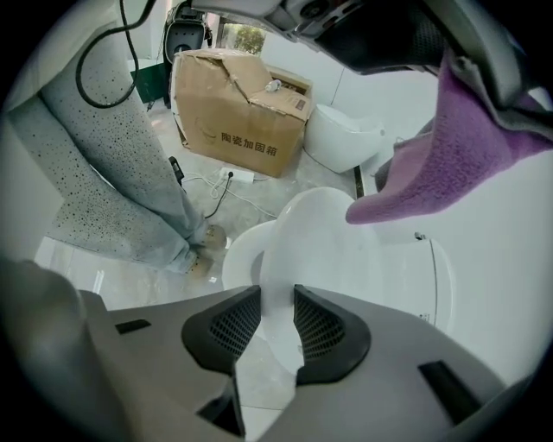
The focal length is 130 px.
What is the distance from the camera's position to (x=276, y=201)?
2.676ft

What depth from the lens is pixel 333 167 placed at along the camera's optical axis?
1114 millimetres

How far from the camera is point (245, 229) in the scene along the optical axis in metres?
0.69

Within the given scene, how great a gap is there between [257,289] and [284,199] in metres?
0.78

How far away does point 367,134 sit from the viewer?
2.464ft

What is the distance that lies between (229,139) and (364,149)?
39.20 inches

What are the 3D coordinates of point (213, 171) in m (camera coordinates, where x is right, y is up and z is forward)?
(-0.402, 0.326, 0.754)

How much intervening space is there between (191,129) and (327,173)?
1.13m

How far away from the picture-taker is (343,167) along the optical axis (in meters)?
1.09

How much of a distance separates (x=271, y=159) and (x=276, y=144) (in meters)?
0.11

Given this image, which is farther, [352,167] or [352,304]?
[352,167]

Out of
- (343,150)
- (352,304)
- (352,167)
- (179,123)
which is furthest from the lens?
(352,167)

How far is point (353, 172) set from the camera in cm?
130.4

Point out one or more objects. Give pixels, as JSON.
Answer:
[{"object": "lid", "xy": [337, 243]}]

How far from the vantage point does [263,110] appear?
51.0cm

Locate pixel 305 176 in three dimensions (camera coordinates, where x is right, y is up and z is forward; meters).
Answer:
(0.236, 0.379, 1.031)

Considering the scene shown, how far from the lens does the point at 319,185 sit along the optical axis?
3.437 feet

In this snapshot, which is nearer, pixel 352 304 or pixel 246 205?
pixel 352 304
